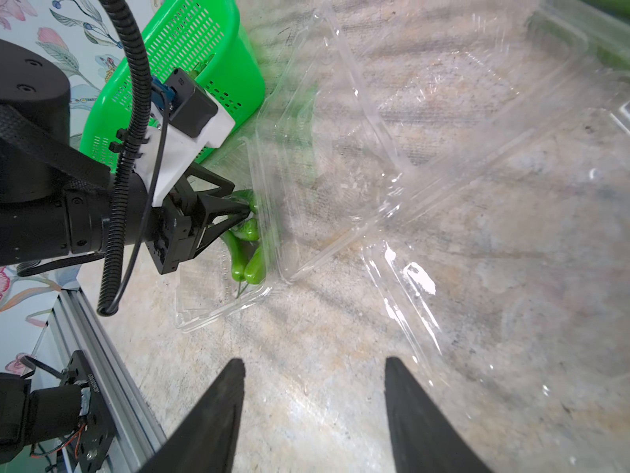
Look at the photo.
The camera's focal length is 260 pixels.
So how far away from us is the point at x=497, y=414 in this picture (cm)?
16.9 centimeters

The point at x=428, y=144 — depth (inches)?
9.1 inches

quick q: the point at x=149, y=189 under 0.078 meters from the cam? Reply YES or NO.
NO

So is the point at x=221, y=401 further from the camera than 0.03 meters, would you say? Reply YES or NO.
YES

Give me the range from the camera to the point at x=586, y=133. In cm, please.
17.7 centimeters

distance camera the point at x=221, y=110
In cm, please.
19.6 centimeters

